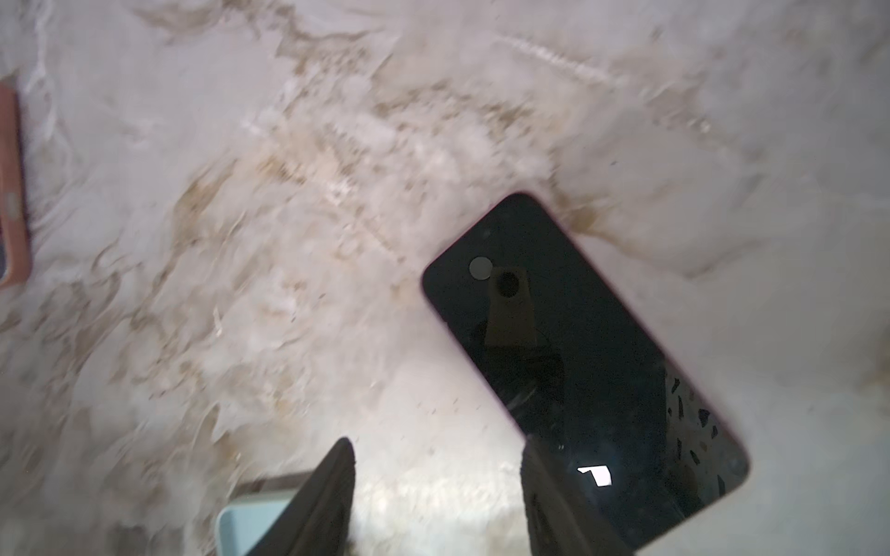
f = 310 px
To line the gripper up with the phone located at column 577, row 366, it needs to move 6.5 cm right.
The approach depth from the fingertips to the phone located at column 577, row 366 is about 4.8 cm.
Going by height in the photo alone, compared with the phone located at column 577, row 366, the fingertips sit lower.
